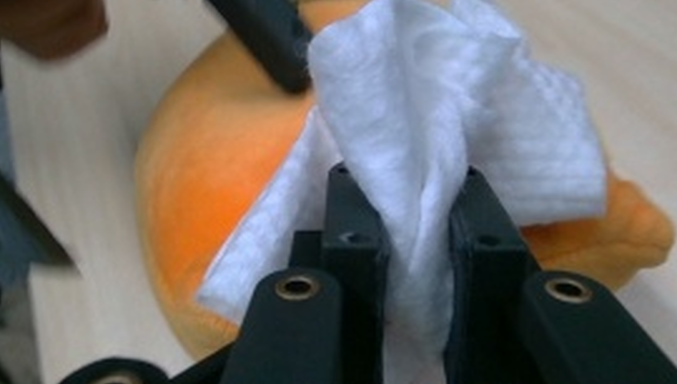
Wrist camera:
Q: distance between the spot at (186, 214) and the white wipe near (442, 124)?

It's about 0.056 metres.

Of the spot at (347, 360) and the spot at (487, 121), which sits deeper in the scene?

I'd go with the spot at (487, 121).

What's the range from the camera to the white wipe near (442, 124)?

It's 0.092 metres away.

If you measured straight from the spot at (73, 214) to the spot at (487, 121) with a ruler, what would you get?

My estimate is 0.218 metres.

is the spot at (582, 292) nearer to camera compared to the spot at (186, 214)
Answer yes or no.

yes

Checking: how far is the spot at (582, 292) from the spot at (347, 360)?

Looks like 0.032 metres.

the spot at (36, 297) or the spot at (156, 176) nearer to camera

the spot at (156, 176)

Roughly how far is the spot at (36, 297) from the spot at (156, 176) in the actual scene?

Straight line: 0.141 metres.

